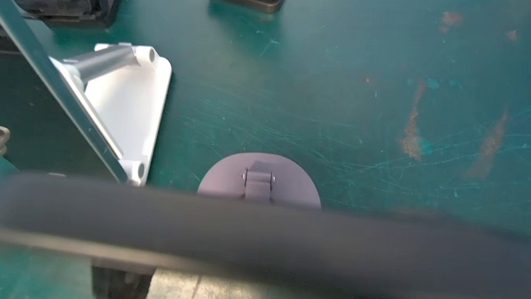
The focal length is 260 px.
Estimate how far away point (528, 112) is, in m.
0.178
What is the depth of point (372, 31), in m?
0.212
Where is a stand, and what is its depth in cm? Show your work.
Pixel: (297, 180)
Endpoints: (207, 171), (313, 183)
Size in pixels = √((313 - 207)² + (183 - 171)²) = 107 px
Physical size ≈ 7.2 cm
Distance = focal length × physical size / size in pixels = 260 × 7.2 / 107 = 17.5 cm
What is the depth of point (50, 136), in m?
0.129
